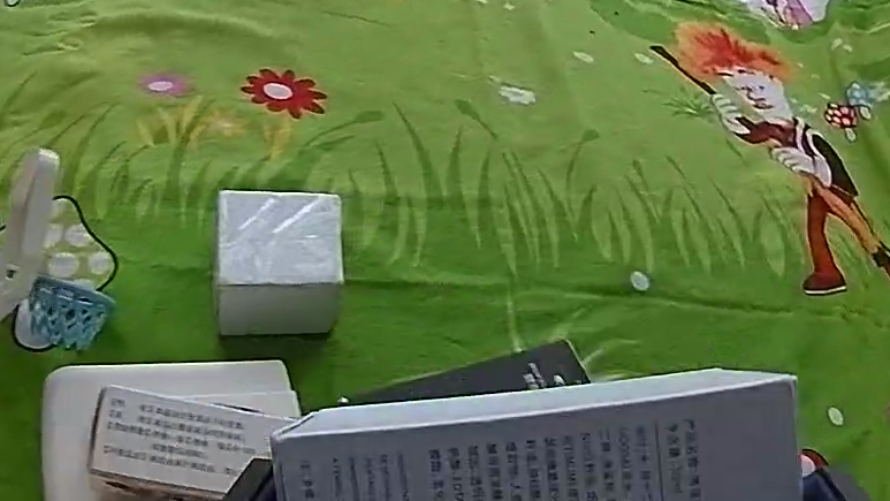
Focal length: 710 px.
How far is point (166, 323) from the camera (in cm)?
22.4
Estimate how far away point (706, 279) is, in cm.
35.0
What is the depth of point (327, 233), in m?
0.235
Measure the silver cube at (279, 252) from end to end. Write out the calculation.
True span ≈ 5.0 cm
Endpoints: (279, 192), (279, 335)
Span in pixels = 335 − 192 = 143 px
